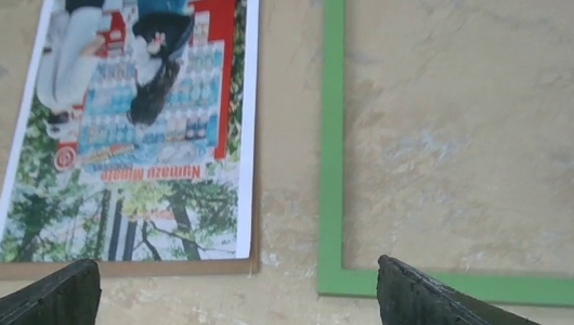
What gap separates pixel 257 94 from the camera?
20.03 inches

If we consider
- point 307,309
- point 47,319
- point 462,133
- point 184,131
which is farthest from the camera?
point 184,131

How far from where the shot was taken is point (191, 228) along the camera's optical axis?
1.493ft

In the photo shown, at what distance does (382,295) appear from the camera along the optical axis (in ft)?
0.466

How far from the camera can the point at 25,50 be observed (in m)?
0.595

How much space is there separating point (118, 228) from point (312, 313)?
0.702ft

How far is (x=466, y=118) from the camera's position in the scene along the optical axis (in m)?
0.462

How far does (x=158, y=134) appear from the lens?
505mm

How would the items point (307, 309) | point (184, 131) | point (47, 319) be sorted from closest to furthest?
point (47, 319), point (307, 309), point (184, 131)

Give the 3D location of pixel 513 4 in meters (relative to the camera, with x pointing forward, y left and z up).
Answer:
(0.502, -0.226, 0.158)

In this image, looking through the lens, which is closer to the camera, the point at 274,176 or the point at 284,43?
the point at 274,176

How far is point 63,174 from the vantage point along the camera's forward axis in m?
0.504

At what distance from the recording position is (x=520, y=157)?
439 mm

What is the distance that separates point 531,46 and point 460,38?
6.4 centimetres

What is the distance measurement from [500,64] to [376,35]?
12.4 centimetres

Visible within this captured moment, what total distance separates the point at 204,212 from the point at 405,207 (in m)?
0.191

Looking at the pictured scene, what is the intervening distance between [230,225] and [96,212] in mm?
149

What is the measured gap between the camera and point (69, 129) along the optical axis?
0.528 metres

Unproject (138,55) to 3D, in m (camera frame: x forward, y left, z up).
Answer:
(0.554, 0.179, 0.127)

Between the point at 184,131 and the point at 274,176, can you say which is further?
the point at 184,131

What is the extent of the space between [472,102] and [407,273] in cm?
38.1

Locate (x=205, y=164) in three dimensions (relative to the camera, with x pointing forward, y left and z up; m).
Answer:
(0.481, 0.085, -0.002)

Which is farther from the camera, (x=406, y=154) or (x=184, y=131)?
(x=184, y=131)
